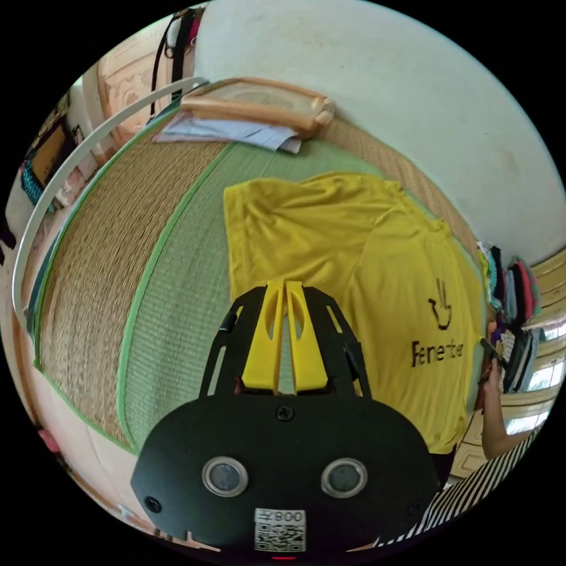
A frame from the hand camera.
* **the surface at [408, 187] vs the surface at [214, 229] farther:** the surface at [408, 187]
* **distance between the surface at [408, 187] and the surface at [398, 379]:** 460 mm
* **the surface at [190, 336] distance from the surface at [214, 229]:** 122 mm
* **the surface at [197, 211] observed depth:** 178 mm
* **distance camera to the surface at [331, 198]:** 227 mm
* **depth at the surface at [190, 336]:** 148 mm
